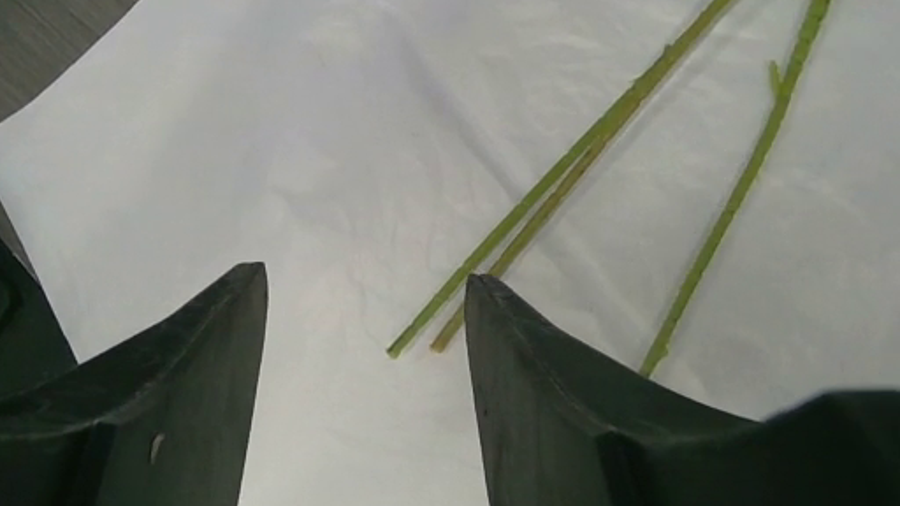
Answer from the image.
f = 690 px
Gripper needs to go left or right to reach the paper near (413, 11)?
Right.
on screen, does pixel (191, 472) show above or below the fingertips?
Below.
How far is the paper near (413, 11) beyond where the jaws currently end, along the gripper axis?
210 millimeters.
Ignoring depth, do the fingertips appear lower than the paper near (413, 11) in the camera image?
Yes.
